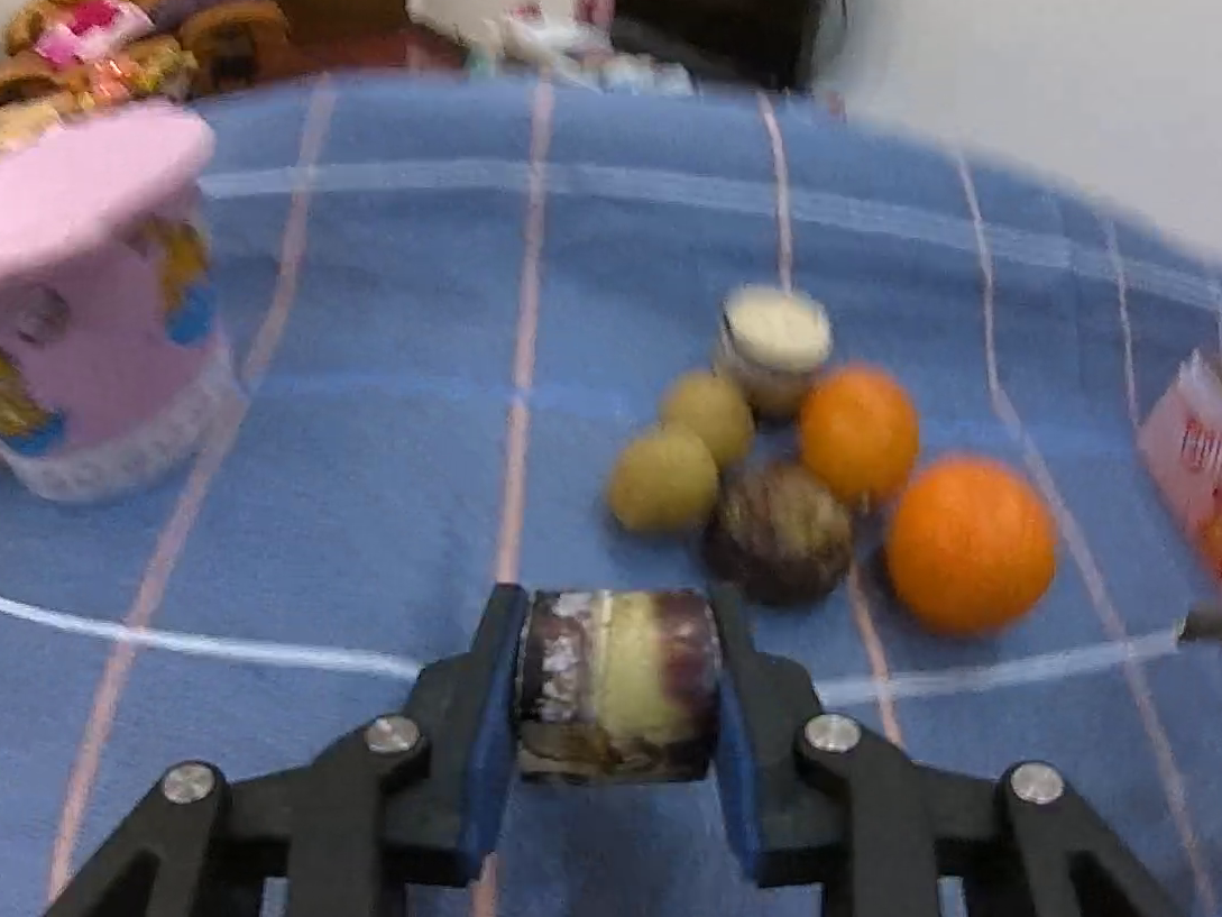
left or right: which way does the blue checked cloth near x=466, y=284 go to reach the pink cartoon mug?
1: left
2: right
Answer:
1
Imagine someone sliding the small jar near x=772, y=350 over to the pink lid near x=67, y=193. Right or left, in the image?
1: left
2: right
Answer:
1
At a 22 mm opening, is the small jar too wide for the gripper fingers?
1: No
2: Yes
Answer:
2
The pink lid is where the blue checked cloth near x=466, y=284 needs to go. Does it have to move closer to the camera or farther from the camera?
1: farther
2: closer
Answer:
2
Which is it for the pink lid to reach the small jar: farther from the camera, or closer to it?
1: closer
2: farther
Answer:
2
